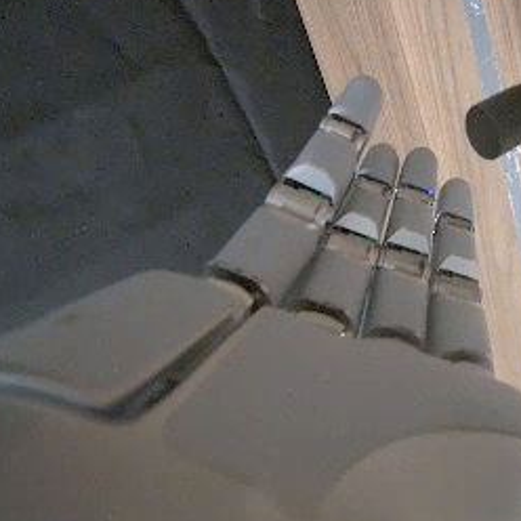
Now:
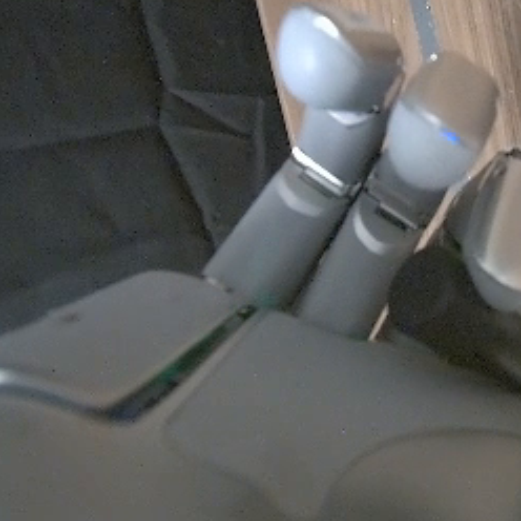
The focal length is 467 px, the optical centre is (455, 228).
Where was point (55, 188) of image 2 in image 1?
[56, 16]
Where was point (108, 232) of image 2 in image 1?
[118, 61]
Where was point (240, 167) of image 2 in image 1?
out of view
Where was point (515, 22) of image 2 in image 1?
out of view
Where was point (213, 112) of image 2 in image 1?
out of view
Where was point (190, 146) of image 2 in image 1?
out of view
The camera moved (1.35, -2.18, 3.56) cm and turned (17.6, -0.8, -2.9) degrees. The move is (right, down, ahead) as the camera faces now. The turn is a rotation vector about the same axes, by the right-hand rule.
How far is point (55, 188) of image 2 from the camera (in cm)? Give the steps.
Same point in image 1: (56, 16)
Lens distortion: small, but non-square pixels can throw off triangulation
Estimated depth ≈ 38.0 cm
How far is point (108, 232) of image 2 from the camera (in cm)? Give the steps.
Same point in image 1: (118, 61)
Lens distortion: small, but non-square pixels can throw off triangulation
Estimated depth ≈ 39.8 cm
